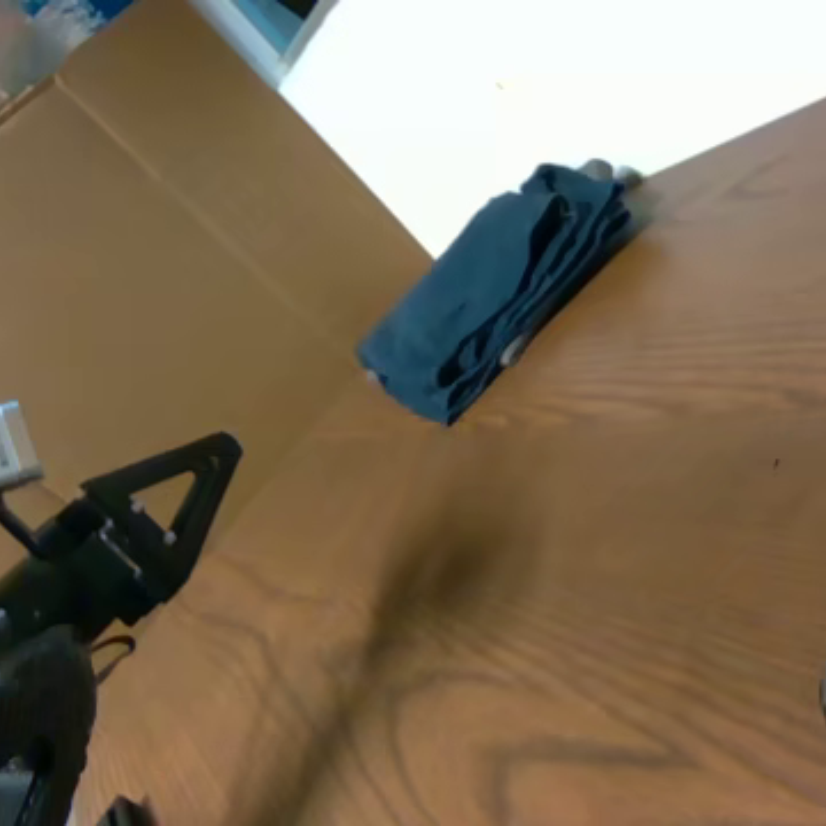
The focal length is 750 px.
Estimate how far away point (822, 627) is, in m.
0.272
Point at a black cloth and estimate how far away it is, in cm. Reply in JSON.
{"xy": [538, 242], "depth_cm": 68.6}
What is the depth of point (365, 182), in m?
1.097
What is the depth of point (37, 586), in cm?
36.2
